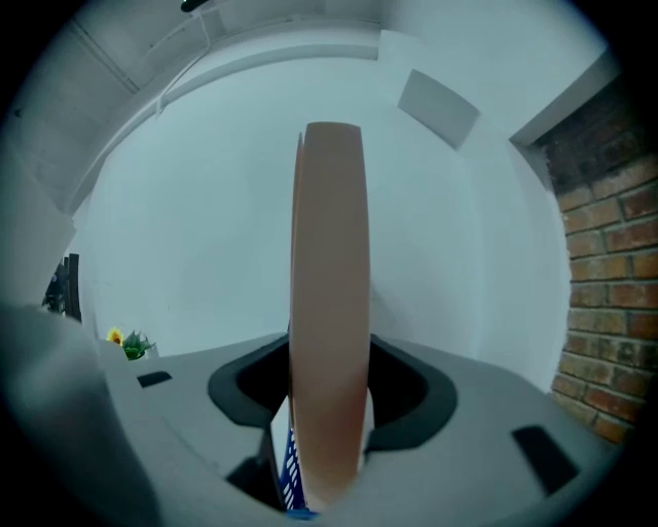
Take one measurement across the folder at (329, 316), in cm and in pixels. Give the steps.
True size ≈ 3.8 cm
Endpoints: (290, 316), (369, 316)
Size in pixels = 369 - 290 = 79 px
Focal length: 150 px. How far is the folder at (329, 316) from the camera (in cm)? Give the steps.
Distance = focal length * true size / size in pixels = 150 * 3.8 / 79 = 7.2 cm
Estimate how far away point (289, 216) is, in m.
0.320
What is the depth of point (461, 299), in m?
0.291
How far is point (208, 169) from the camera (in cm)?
33.9
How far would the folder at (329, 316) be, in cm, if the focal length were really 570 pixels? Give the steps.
Distance = focal length * true size / size in pixels = 570 * 3.8 / 79 = 27.4 cm
